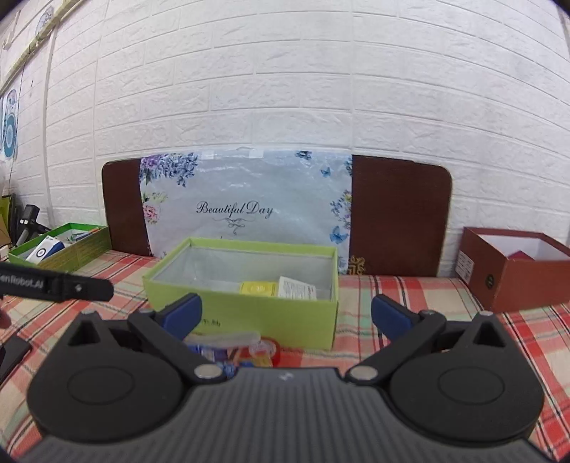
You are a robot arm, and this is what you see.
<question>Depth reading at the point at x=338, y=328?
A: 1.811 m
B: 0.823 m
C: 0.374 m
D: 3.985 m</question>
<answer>C</answer>
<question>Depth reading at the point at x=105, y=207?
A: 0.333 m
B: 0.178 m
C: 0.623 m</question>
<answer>C</answer>
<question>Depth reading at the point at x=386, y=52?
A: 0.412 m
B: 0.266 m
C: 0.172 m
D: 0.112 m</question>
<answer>A</answer>
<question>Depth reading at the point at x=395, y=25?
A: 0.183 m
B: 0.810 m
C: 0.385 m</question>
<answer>C</answer>
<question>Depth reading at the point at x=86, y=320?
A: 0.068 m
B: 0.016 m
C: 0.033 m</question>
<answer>A</answer>
